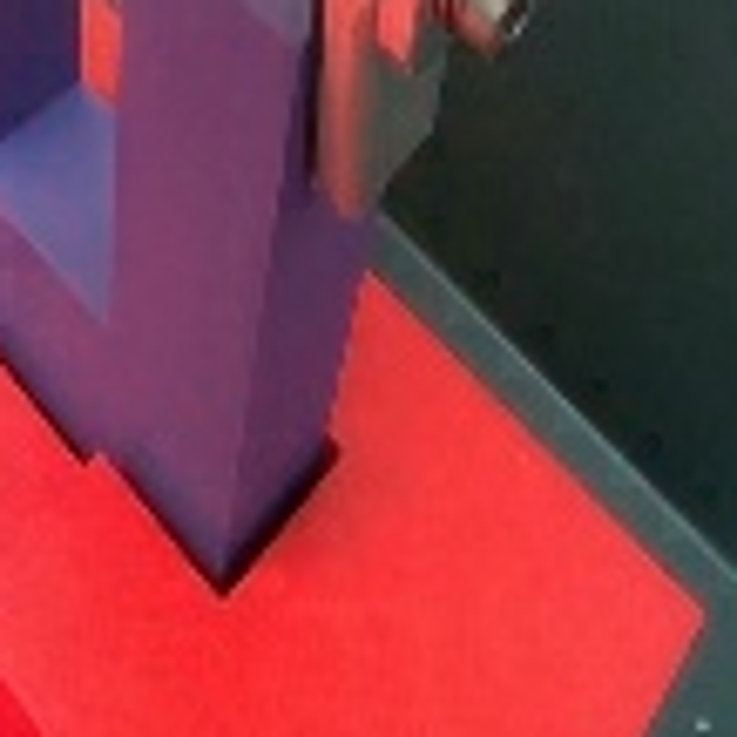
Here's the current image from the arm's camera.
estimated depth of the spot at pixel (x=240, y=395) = 162 mm
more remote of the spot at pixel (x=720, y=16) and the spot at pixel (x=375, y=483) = the spot at pixel (x=720, y=16)
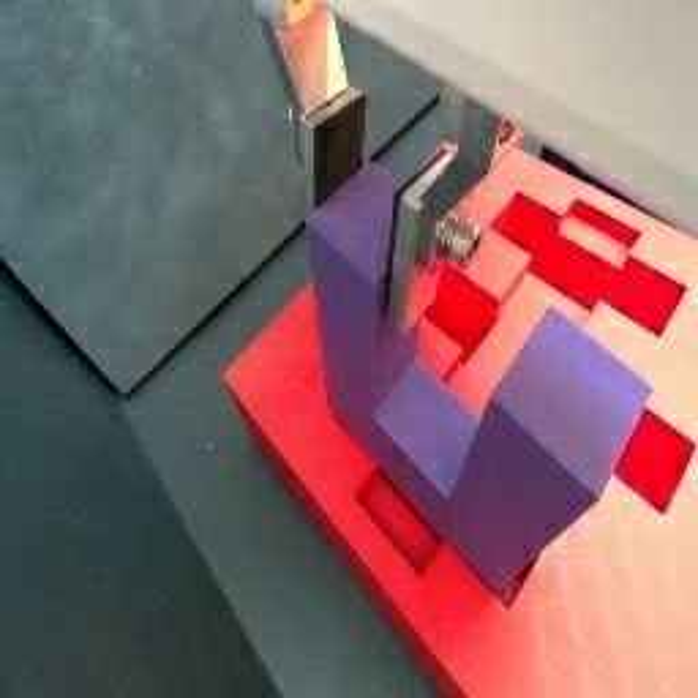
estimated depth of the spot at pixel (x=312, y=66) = 130 mm
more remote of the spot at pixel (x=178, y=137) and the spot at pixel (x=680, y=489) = the spot at pixel (x=178, y=137)
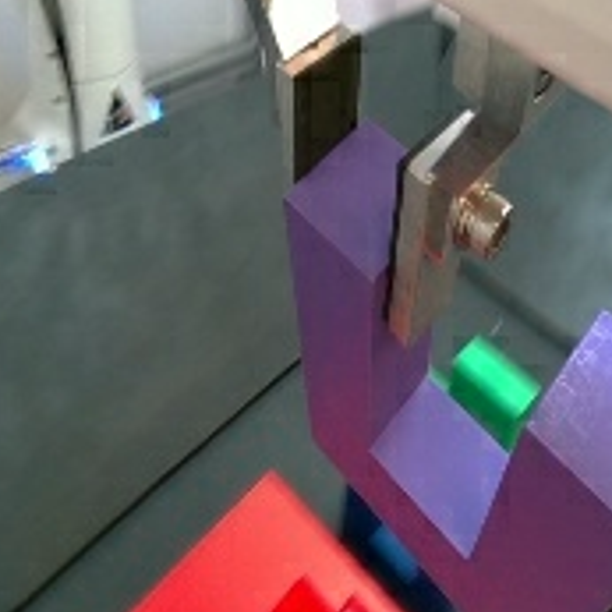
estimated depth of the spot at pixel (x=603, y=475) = 101 mm
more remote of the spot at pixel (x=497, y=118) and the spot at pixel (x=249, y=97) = the spot at pixel (x=249, y=97)
